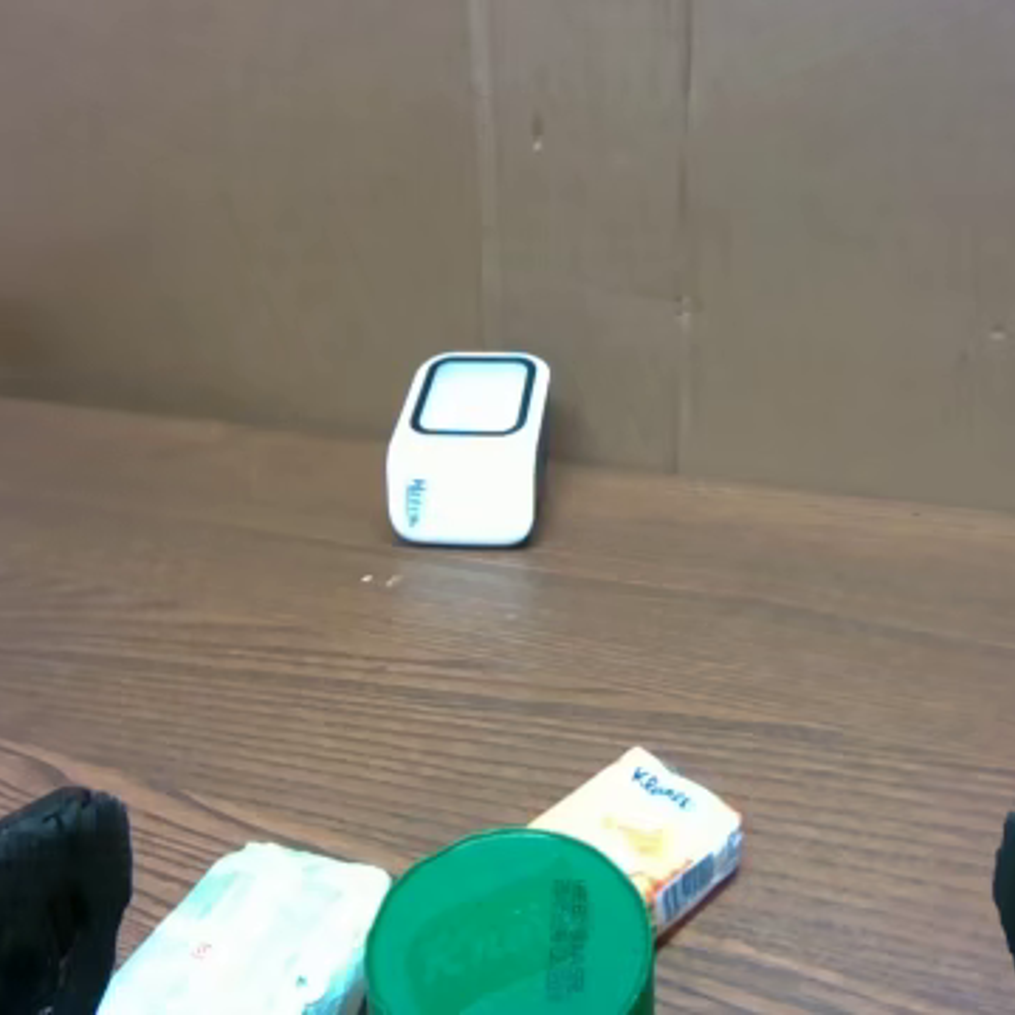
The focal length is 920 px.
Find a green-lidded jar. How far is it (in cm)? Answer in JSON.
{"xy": [511, 934], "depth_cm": 20.6}
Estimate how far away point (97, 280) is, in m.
0.791
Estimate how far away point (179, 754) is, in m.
0.390
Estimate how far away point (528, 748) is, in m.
0.390
